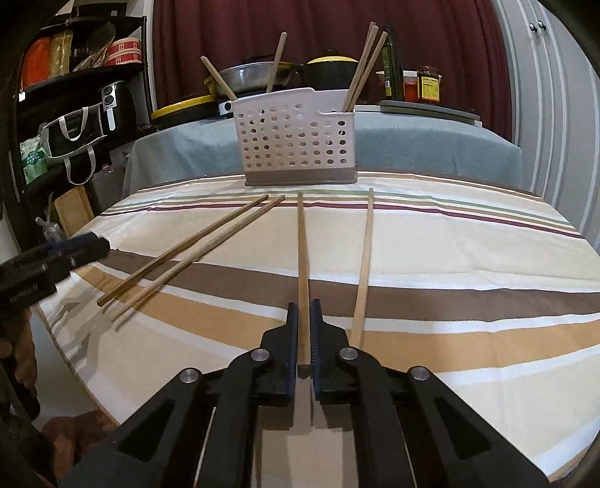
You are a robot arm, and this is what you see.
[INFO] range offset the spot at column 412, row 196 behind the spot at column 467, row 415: 227 millimeters
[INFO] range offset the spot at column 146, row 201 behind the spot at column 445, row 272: 257 millimeters
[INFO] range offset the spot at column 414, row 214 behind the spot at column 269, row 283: 67 millimeters
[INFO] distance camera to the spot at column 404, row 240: 187 millimeters
